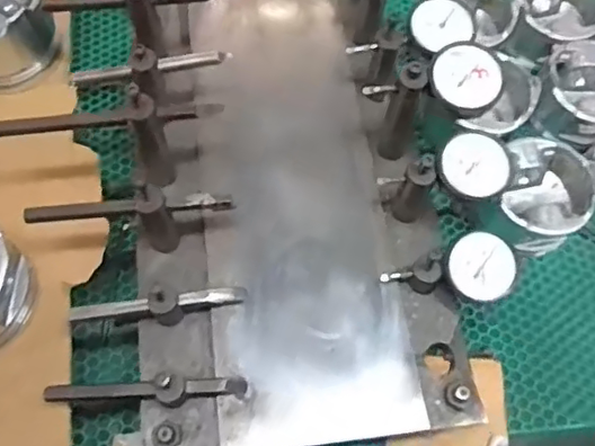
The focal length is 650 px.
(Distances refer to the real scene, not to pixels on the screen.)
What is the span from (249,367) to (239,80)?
263 millimetres

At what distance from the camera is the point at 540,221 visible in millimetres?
621

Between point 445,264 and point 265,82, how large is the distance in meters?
0.238

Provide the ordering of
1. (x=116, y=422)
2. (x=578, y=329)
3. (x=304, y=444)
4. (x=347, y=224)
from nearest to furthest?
(x=304, y=444)
(x=347, y=224)
(x=116, y=422)
(x=578, y=329)

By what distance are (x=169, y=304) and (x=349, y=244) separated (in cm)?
15.0

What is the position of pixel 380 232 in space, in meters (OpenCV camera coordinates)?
(0.067, 0.007, 0.531)

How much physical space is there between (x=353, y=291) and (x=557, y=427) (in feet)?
0.847

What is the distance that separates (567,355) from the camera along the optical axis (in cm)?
65.0

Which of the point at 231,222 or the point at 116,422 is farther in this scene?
the point at 116,422

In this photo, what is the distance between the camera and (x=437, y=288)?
526mm

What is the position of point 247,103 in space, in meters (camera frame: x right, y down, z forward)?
(-0.046, -0.110, 0.587)

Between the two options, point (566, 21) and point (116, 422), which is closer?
point (116, 422)

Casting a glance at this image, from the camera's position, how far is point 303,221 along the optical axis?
0.536m

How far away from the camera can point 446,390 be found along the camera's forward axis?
0.493m

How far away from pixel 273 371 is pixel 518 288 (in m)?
0.300

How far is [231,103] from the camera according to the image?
584 millimetres

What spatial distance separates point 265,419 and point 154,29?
1.082 ft

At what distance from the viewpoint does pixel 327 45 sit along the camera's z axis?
2.002 ft

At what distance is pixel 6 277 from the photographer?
0.472 meters

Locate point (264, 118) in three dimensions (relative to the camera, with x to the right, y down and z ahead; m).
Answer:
(-0.030, -0.095, 0.580)

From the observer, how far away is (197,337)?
509 millimetres

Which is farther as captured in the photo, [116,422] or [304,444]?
[116,422]

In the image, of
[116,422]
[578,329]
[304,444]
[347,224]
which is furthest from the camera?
[578,329]
